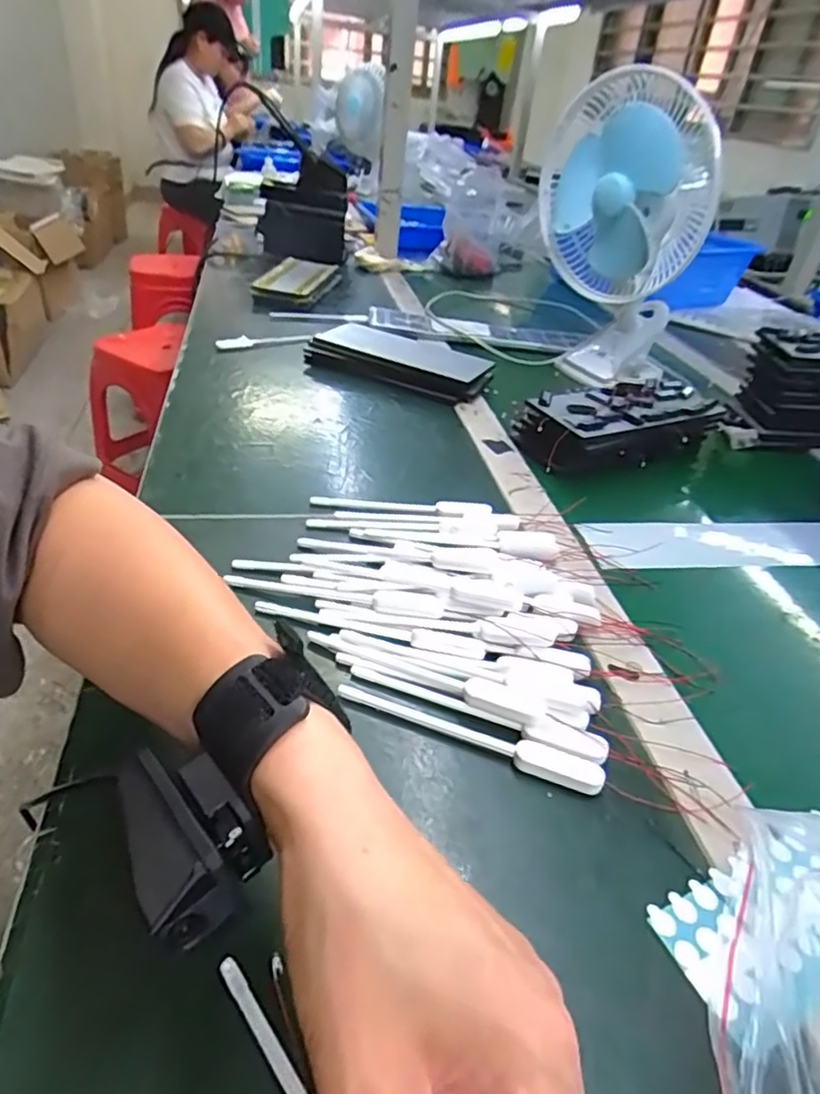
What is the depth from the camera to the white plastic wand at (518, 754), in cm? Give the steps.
Edges: (338, 690), (603, 784)
True span parallel to the image plane: about 15.1 cm
Span in pixels = sqrt((603 - 338)^2 + (784 - 690)^2) = 281 px
Focal length: about 630 px
Depth = focal length * true span / span in pixels = 630 * 15.1 / 281 = 33.9 cm
